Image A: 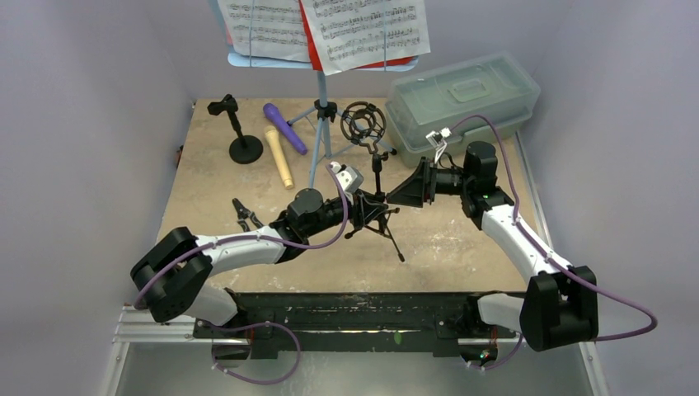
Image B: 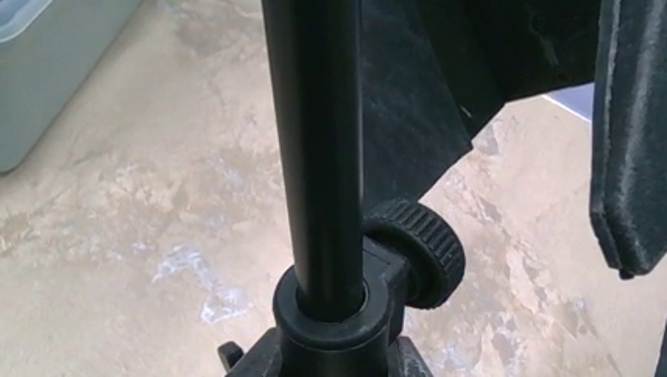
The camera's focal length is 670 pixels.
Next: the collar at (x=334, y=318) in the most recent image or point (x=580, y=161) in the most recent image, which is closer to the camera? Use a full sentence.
Weighing the collar at (x=334, y=318) in the most recent image against point (x=580, y=161) in the most recent image for camera distance, the nearer is the collar at (x=334, y=318) in the most recent image.
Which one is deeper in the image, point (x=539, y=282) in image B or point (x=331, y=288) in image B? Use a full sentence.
Measured from the camera, the farther of point (x=331, y=288) in image B and point (x=539, y=282) in image B is point (x=539, y=282) in image B.
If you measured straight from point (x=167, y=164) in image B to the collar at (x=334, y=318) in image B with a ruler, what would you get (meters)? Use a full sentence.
The direct distance between point (x=167, y=164) in image B and the collar at (x=334, y=318) in image B works out to 0.354 m.
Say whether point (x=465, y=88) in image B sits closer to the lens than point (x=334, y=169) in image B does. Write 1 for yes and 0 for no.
0
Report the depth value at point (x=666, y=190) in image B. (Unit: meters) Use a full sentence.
The camera's distance to point (x=666, y=190) in image B comes out to 0.094 m.
